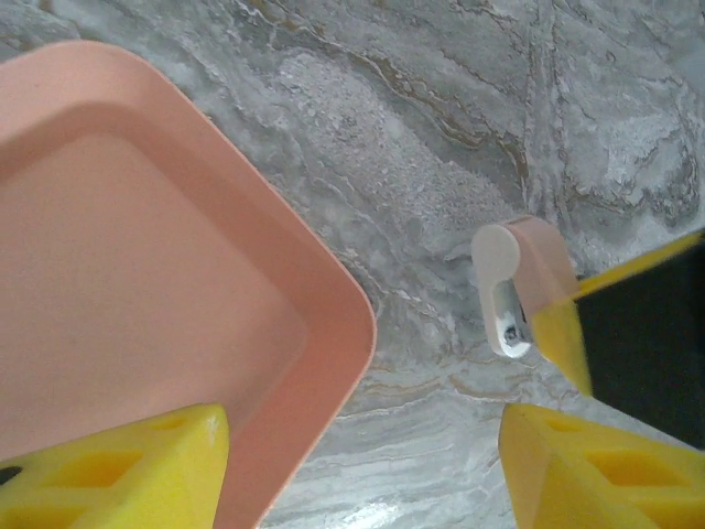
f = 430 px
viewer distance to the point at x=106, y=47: 120 mm
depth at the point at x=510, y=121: 278 mm
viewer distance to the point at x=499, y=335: 209 mm
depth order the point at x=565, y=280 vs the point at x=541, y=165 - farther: the point at x=541, y=165
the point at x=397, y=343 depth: 204 mm
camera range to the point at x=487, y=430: 222 mm
